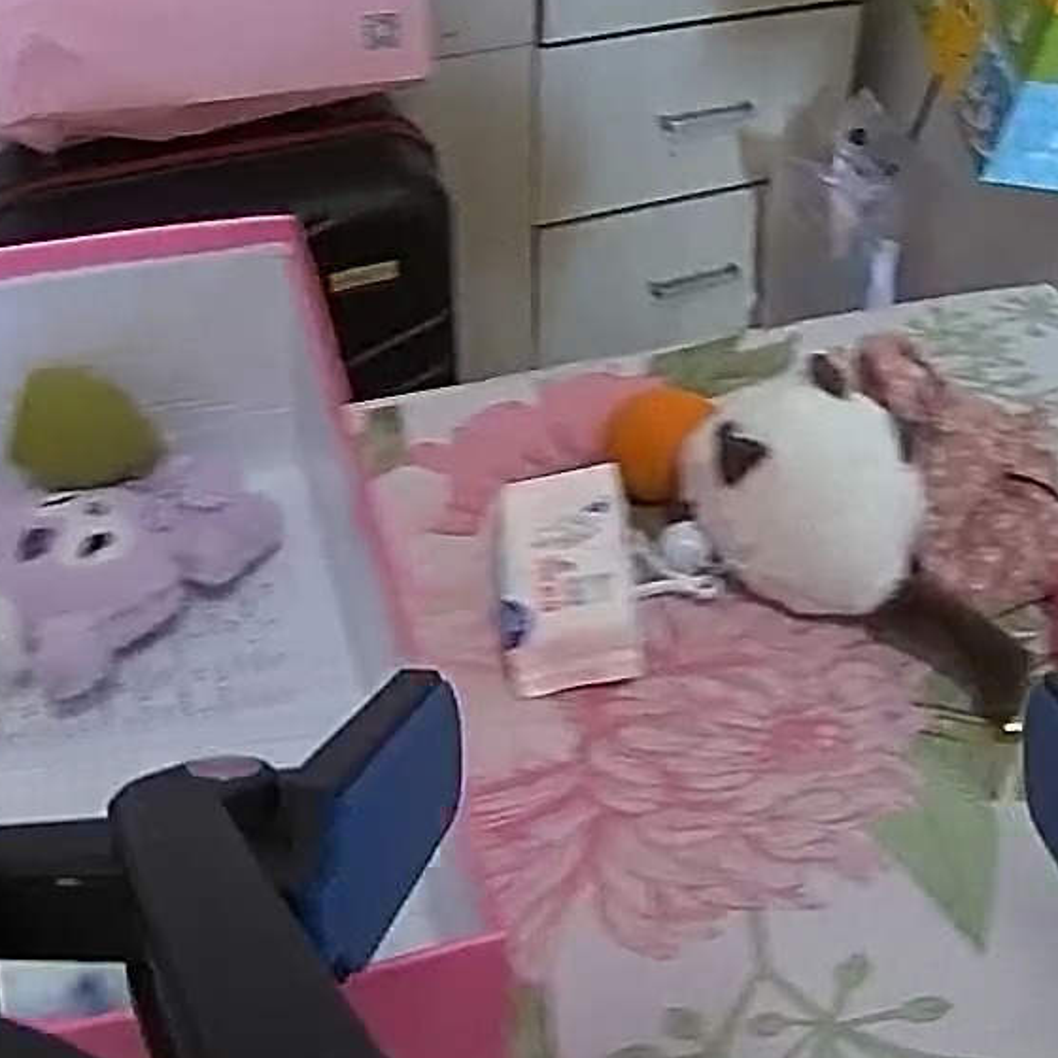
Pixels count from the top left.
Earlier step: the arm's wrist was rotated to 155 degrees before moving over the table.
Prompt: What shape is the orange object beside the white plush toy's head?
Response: Round

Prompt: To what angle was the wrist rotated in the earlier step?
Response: 155 degrees

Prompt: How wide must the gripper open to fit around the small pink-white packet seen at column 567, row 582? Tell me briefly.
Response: Close to 0.047m.

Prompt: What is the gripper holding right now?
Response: Nothing

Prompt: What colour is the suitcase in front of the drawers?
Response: Black with red trim

